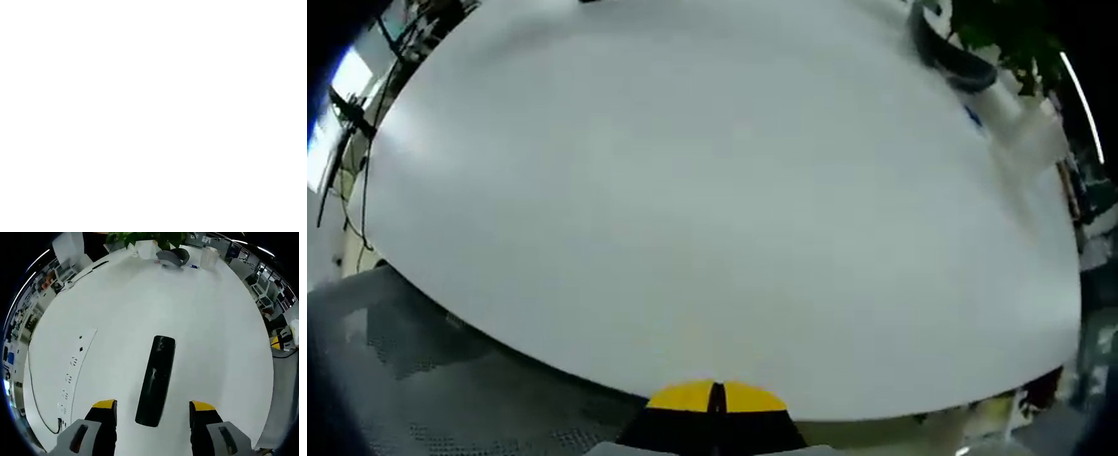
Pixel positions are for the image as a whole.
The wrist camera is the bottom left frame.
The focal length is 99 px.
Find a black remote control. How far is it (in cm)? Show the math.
Position in the image: (156, 379)
Opposite edges: (144, 378), (168, 384)
Size in the image = sqrt((168 - 144)**2 + (384 - 378)**2) = 25 px
True size ~ 3.9 cm
Distance = focal length * true size / size in the image = 99 * 3.9 / 25 = 15.4 cm
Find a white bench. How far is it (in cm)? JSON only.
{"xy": [210, 334], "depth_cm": 18.3}
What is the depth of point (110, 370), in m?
0.163
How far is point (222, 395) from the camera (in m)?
0.142
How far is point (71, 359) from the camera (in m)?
0.171
